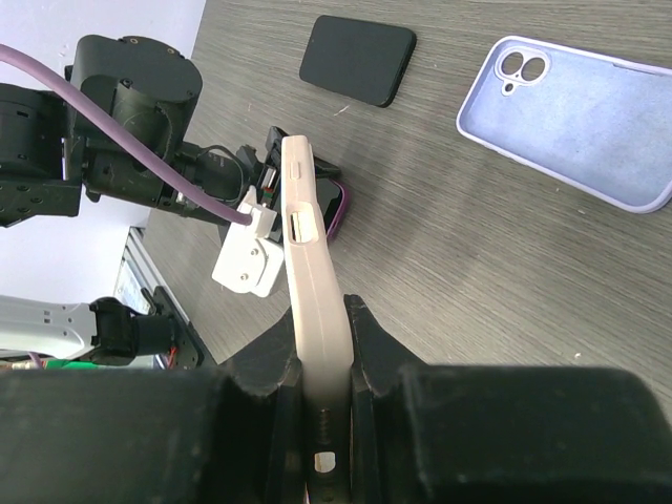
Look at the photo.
Comparing how far the point at 229,381 and the point at 371,214 are from the camera, the farther is the point at 371,214.
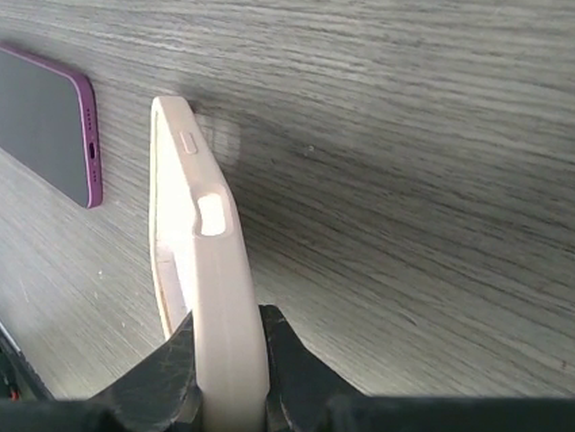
Comparing how far the point at 118,344 and the point at 283,127 are from the camera, the farther is the point at 118,344.
